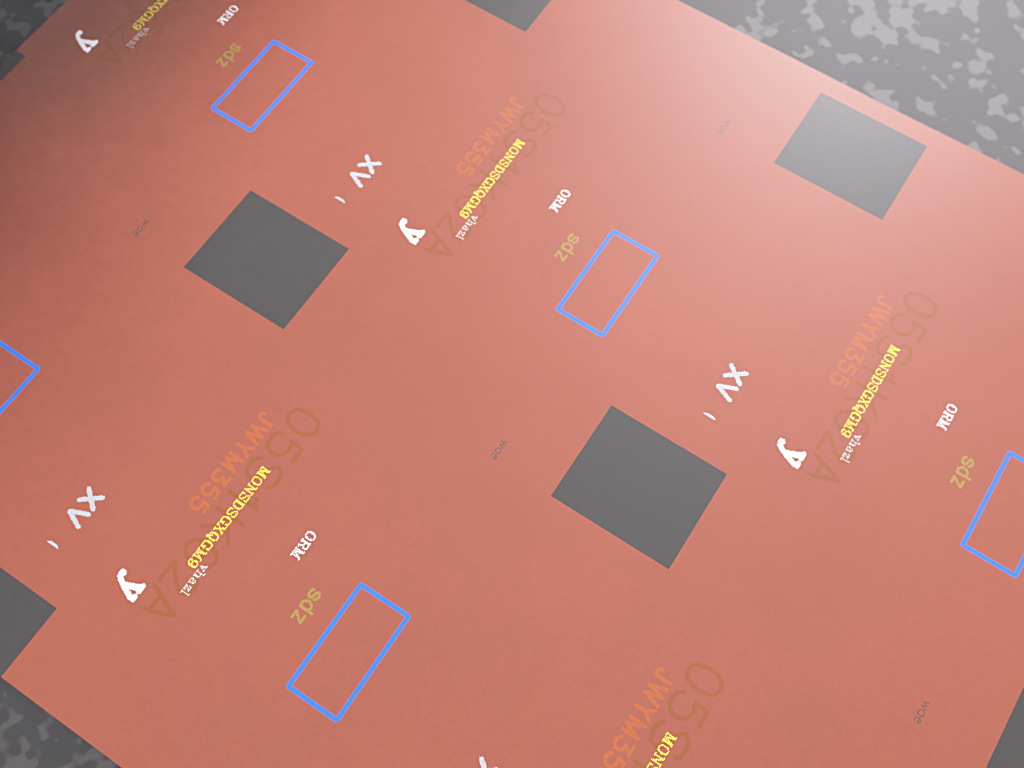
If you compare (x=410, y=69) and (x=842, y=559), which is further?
(x=410, y=69)

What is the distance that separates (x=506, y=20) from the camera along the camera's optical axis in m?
0.224

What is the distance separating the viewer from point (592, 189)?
0.209 m

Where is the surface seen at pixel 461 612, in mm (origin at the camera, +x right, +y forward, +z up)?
(-8, 179, -35)

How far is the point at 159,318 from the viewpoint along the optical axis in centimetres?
19.9

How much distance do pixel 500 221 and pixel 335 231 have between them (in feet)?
0.096

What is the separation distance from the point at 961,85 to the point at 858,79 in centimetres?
2.2

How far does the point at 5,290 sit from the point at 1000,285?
17.3 cm

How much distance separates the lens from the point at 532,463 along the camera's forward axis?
0.620 ft

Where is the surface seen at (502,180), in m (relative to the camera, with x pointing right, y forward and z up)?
(-0.002, 0.210, 0.037)

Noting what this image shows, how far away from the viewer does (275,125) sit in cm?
21.4

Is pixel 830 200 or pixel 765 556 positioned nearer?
pixel 765 556

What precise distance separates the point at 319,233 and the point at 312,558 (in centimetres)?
5.9

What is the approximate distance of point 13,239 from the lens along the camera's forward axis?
205 millimetres

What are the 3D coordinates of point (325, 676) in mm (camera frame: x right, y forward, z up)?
(-28, 175, -44)

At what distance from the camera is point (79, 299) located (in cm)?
20.0

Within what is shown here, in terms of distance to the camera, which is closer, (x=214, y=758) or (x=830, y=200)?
(x=214, y=758)

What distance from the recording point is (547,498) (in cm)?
18.7

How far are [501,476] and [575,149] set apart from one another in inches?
2.54

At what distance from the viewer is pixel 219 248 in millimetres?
204

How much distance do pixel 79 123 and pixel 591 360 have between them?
0.105m
